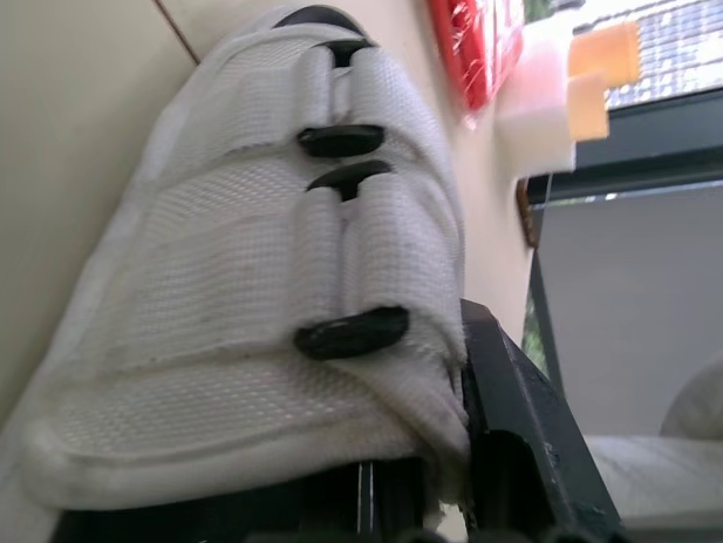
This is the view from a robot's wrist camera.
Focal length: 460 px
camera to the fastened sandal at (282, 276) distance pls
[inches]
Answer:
2.5 in.
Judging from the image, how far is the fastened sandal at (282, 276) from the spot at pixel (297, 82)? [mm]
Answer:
47 mm.
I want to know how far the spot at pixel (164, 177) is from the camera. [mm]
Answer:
87 mm.
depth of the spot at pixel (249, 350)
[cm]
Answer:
5.8 cm.
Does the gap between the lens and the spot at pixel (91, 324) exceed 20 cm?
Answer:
No.
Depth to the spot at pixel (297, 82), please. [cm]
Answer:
9.1 cm.
